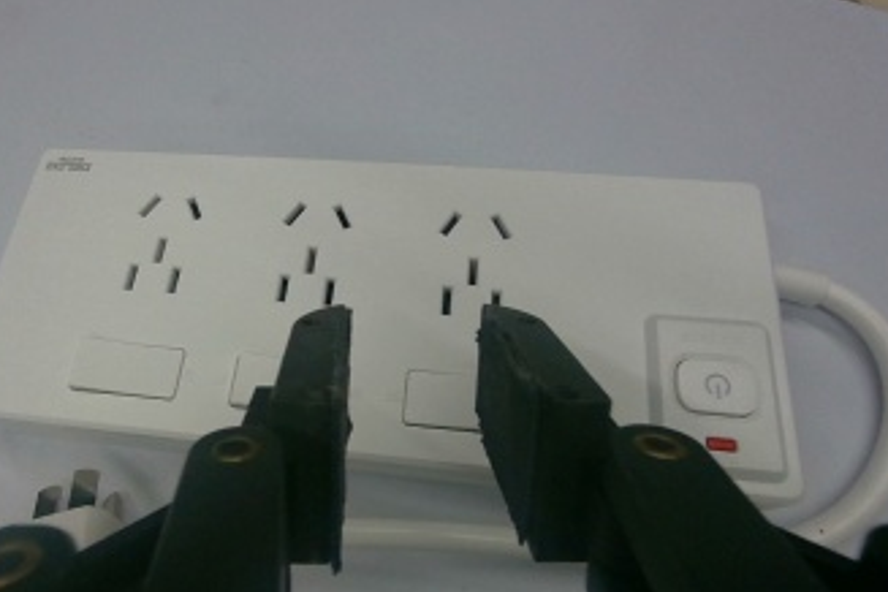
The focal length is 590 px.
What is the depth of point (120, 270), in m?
0.17
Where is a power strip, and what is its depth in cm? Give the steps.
Location: (177, 251)
Opposite edges: (4, 263), (781, 347)
Size in pixels = √((781 - 4)² + (347 - 263)²) = 782 px
Real size ≈ 21.0 cm
Depth = focal length × real size / size in pixels = 590 × 21.0 / 782 = 15.8 cm
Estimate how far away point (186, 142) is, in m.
0.21
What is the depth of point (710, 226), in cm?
15.5
